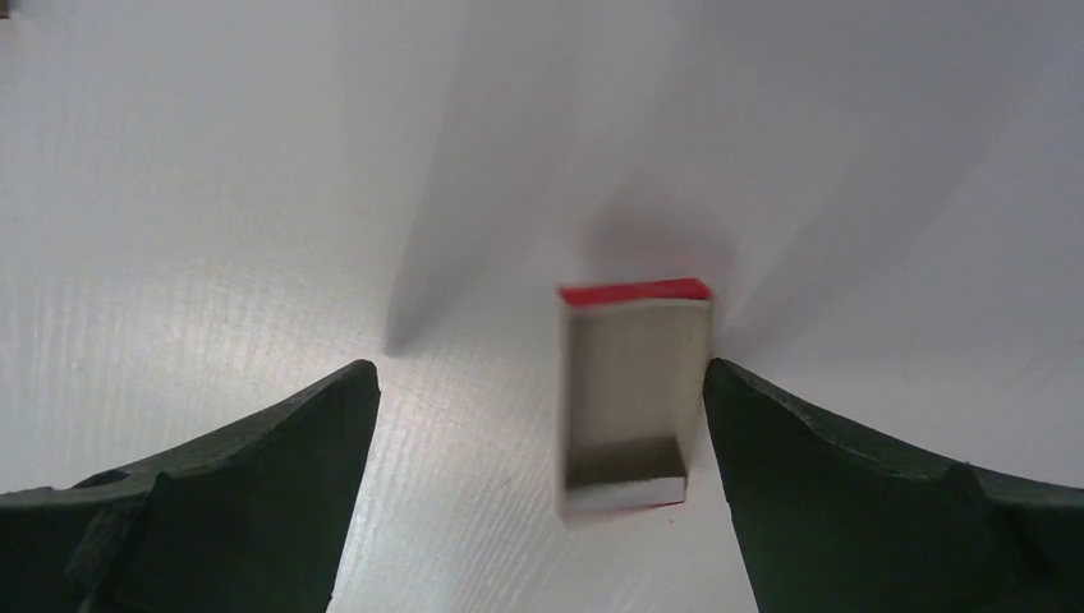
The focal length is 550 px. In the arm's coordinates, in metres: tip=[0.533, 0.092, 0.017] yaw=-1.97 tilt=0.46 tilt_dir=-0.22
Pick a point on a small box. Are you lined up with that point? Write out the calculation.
Small box: at (638, 325)
Spot straight below the gripper: (541, 361)
Error right in the image ≈ 0.025 m
Error up in the image ≈ 0.015 m
Image right, in the arm's axes = (cos(yaw), sin(yaw)) = (cos(-1.97), sin(-1.97)) = (-0.389, -0.921)
Image up, in the arm's axes = (-sin(yaw), cos(yaw)) = (0.921, -0.389)
Move = error right · image right + error up · image up = 0.025 · (-0.389, -0.921) + 0.015 · (0.921, -0.389) = (0.004, -0.029) m
Target = tip + move = (0.533, 0.092) + (0.004, -0.029) = (0.537, 0.063) m
Distance to move = √(0.004² + (-0.029)²) = 0.029 m
Lined up (within 0.02 m)? 0.029 ≥ 0.02, so no
